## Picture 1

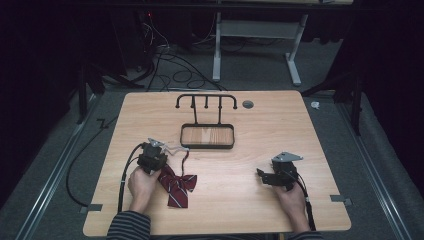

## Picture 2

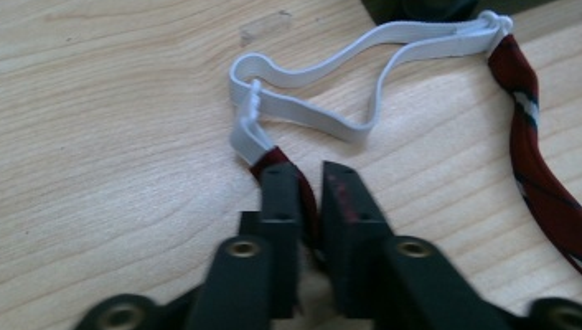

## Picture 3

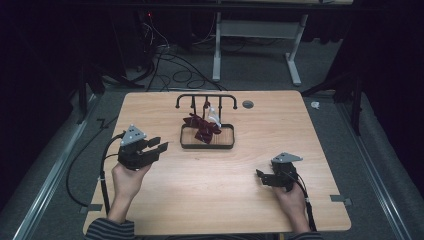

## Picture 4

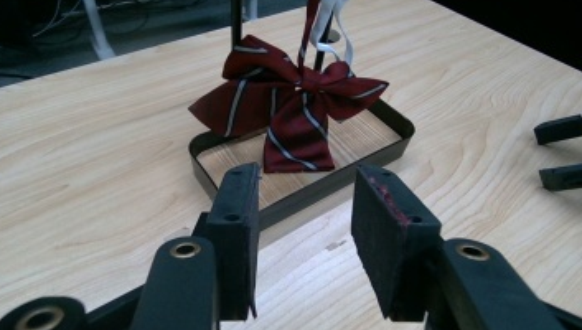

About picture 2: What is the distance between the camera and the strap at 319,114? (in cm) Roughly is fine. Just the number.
12

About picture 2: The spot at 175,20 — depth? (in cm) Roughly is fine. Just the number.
14

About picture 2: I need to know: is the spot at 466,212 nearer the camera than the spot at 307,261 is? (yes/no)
No

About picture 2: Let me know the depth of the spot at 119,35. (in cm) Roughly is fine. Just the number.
14

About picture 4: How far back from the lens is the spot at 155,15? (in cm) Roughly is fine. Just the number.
184

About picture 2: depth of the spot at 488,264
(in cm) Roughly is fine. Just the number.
11

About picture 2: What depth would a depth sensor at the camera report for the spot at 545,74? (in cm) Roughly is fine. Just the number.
13

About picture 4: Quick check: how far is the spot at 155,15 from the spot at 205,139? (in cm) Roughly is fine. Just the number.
181

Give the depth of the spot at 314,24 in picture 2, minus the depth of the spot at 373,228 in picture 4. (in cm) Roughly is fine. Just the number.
5

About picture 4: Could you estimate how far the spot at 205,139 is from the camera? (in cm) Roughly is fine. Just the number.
32

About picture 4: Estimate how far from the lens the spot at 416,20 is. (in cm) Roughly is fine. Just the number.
58

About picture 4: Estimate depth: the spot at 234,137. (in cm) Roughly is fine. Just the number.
34

